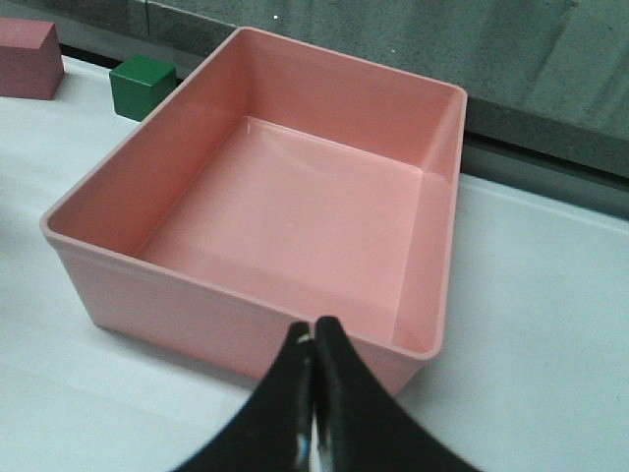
The 3D distance between the pink cube at 31,66 and the pink bin at 282,194 comes to 28.7 centimeters.
The distance between the camera and the pink bin at 282,194 comes out to 47.5 centimeters.
For the pink bin at 282,194, the width is 23.8 centimeters.
